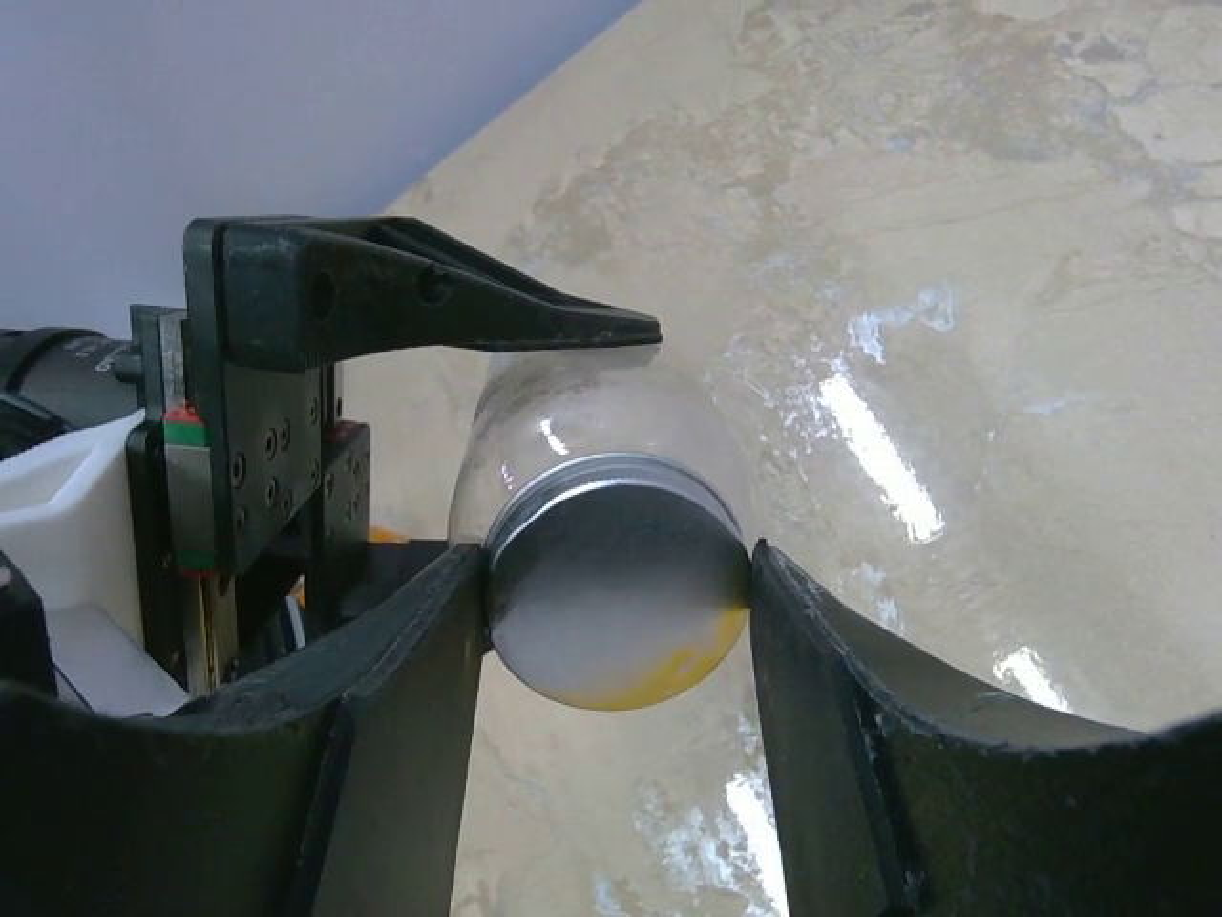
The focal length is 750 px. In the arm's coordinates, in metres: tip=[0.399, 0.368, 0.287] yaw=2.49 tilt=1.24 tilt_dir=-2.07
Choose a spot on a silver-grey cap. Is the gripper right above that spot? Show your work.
Silver-grey cap: at (621, 568)
Where the gripper would land: (619, 560)
Offset right in the image ~ 0.004 m
Offset up in the image ~ -0.003 m
Image right, in the arm's axes = (cos(yaw), sin(yaw)) = (cos(2.49), sin(2.49)) = (-0.795, 0.606)
Image up, in the arm's axes = (-sin(yaw), cos(yaw)) = (-0.606, -0.795)
Move = offset right * image right + offset up * image up = 0.004 * (-0.795, 0.606) + (-0.003) * (-0.606, -0.795) = (-0.001, 0.005) m
Goal = tip + move = (0.399, 0.368) + (-0.001, 0.005) = (0.398, 0.373) m
Distance to move = sqrt((-0.001)**2 + 0.005**2) = 0.005 m
Lined up (within 0.02 m)? 0.005 < 0.02, so yes
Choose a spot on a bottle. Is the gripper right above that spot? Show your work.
Bottle: at (604, 491)
Where the gripper would land: (619, 560)
Offset right in the image ~ 0.005 m
Offset up in the image ~ 0.009 m
Image right, in the arm's axes = (cos(yaw), sin(yaw)) = (cos(2.49), sin(2.49)) = (-0.795, 0.606)
Image up, in the arm's axes = (-sin(yaw), cos(yaw)) = (-0.606, -0.795)
Move = offset right * image right + offset up * image up = 0.005 * (-0.795, 0.606) + 0.009 * (-0.606, -0.795) = (-0.009, -0.004) m
Goal = tip + move = (0.399, 0.368) + (-0.009, -0.004) = (0.390, 0.364) m
Distance to move = sqrt((-0.009)**2 + (-0.004)**2) = 0.010 m
Lined up (within 0.02 m)? 0.010 < 0.02, so yes
